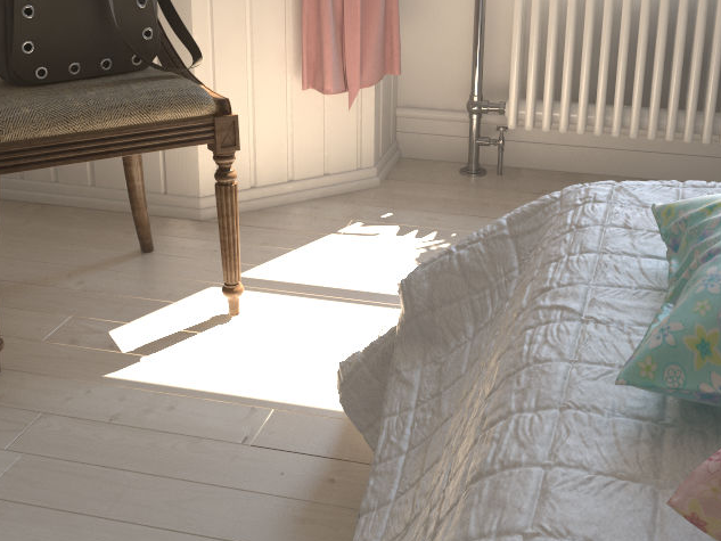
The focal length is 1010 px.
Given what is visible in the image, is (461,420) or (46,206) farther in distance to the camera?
(46,206)

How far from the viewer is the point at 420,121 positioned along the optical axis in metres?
3.00

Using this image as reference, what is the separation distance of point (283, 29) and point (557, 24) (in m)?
0.74

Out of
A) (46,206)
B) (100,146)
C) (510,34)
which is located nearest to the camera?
(100,146)

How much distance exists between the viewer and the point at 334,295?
2.17 m

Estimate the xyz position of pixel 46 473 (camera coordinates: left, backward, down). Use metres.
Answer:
(0.48, -1.59, 0.31)

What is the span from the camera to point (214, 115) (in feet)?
6.33

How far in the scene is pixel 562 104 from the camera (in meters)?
2.71

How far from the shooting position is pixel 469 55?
2.89 meters

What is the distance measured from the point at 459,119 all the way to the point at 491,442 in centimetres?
223

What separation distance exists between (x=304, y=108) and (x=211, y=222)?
39 centimetres

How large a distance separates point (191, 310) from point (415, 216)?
730 mm

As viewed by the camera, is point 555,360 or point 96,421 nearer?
point 555,360

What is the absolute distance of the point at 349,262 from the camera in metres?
2.33

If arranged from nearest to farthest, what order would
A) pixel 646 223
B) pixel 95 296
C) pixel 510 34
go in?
1. pixel 646 223
2. pixel 95 296
3. pixel 510 34

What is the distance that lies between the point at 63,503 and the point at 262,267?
0.88 metres

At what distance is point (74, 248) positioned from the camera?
2.39m

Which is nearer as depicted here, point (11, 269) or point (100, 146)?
point (100, 146)

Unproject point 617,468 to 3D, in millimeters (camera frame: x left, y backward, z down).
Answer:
(-186, -743, 142)

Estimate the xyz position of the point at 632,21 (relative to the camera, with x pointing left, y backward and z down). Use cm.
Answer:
(-76, -273, -69)

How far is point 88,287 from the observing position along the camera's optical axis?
7.22ft

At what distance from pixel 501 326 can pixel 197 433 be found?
2.37 ft

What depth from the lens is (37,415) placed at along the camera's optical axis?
5.71 ft
